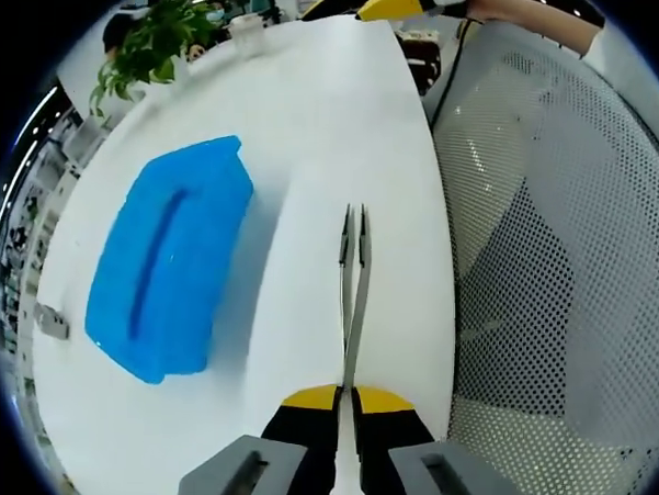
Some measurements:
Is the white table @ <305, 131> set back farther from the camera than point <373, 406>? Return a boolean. true
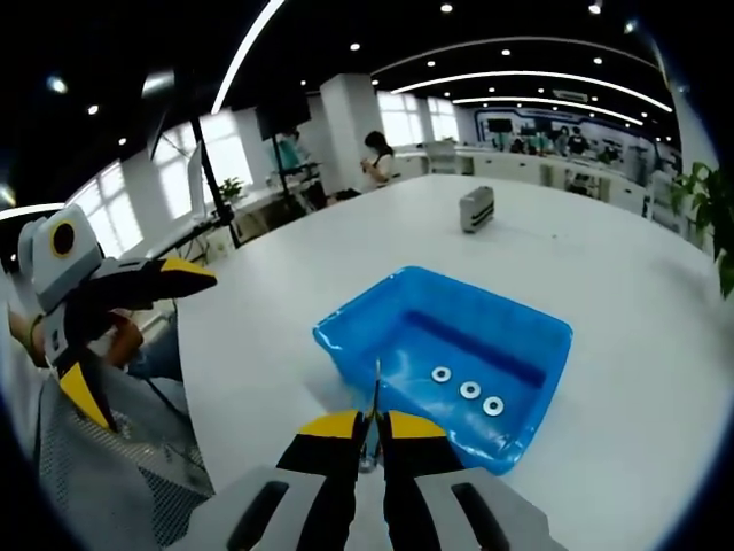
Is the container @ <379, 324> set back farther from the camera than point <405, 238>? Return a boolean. false
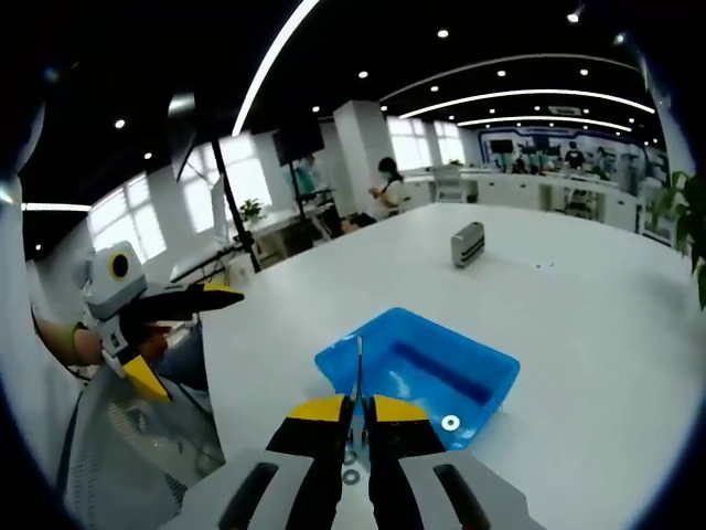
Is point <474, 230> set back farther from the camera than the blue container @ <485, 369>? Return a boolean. true
